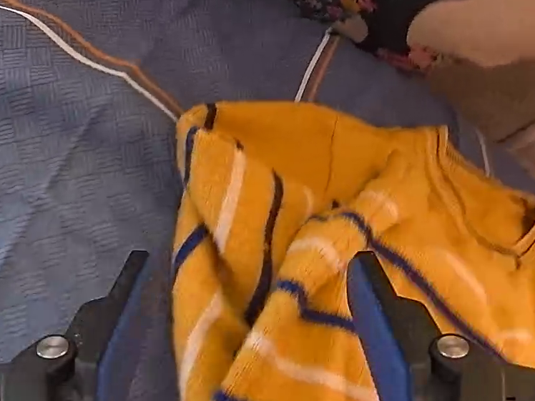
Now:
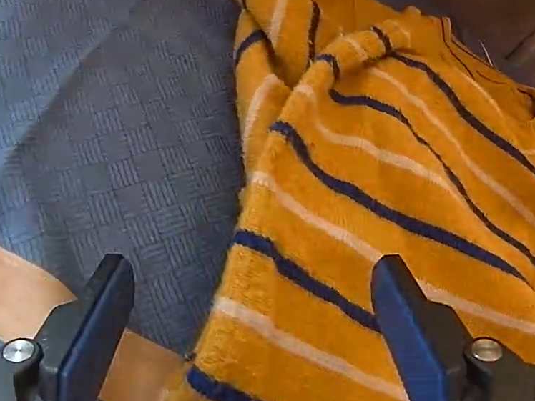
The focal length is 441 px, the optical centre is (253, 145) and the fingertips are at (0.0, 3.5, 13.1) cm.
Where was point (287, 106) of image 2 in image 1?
[234, 368]
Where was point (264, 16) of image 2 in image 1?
[209, 212]
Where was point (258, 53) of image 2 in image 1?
[200, 265]
